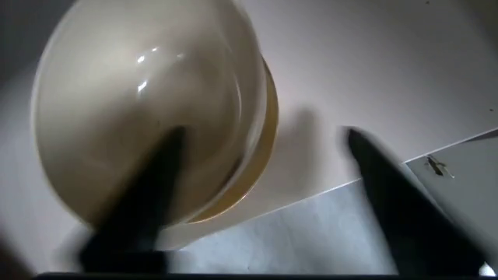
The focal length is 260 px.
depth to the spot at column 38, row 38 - 0.320 m.
